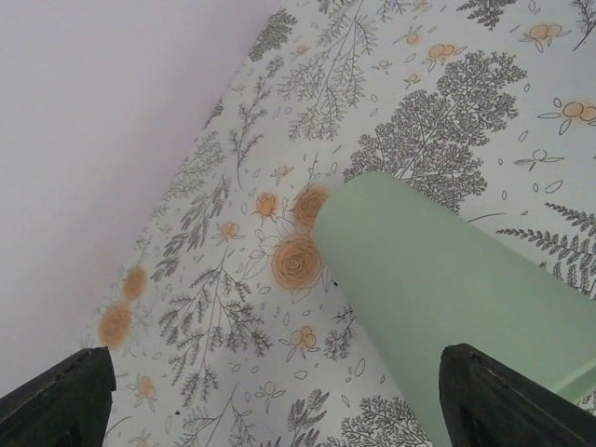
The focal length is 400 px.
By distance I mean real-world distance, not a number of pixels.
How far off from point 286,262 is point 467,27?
0.206 m

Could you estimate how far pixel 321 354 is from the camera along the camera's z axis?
0.833 ft

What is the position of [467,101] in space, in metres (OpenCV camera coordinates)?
(0.109, -0.078, 0.268)

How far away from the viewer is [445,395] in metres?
0.094

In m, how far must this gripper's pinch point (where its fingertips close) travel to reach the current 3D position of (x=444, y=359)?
0.039

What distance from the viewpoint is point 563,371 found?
0.132 meters

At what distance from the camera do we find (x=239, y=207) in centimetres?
32.4

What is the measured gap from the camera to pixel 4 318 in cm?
29.6

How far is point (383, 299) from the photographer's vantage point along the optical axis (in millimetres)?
186

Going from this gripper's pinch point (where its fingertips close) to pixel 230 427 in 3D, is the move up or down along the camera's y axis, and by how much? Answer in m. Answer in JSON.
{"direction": "down", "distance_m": 0.101}

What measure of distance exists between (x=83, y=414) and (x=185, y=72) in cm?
31.7

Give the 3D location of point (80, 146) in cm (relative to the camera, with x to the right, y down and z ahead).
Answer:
(-16.6, -5.9, 29.4)

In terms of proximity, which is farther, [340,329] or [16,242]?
[16,242]

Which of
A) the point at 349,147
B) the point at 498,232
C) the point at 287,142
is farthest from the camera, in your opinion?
the point at 287,142

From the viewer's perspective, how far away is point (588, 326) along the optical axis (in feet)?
0.464

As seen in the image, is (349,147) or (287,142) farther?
(287,142)

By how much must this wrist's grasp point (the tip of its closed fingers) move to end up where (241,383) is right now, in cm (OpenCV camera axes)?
(-3.3, 7.4, 17.6)

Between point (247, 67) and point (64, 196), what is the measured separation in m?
0.200

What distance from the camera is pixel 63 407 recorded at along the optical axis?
0.236 feet

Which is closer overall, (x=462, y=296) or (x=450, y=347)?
(x=450, y=347)

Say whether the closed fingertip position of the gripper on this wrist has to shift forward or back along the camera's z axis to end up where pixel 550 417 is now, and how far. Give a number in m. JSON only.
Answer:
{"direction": "back", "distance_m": 0.033}

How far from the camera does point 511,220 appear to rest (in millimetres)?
233

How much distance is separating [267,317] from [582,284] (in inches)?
7.05

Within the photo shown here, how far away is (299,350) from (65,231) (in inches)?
8.18

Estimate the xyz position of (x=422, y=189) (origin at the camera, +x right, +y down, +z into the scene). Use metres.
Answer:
(0.078, -0.021, 0.262)

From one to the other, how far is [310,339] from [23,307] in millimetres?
233

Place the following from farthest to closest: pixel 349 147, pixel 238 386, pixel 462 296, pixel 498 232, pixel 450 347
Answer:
pixel 349 147 > pixel 238 386 > pixel 498 232 > pixel 462 296 > pixel 450 347
